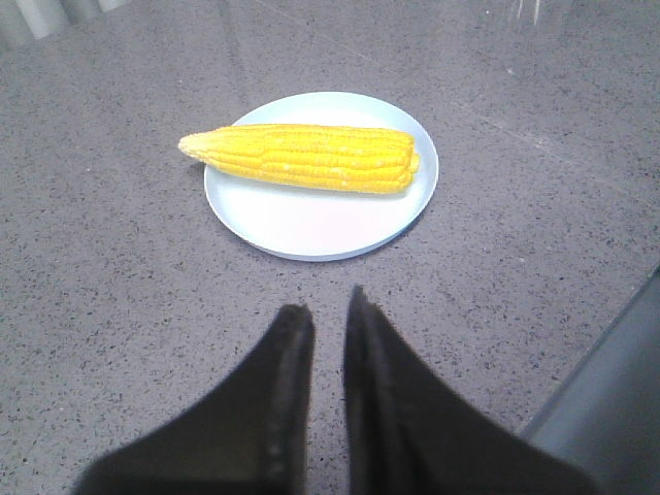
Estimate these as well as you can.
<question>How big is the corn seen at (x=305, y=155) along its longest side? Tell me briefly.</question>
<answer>Lengthwise, the corn seen at (x=305, y=155) comes in at around 0.183 m.</answer>
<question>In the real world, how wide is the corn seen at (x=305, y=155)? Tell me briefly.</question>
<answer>A gripper closing on the corn seen at (x=305, y=155) needs an opening of about 0.045 m.</answer>
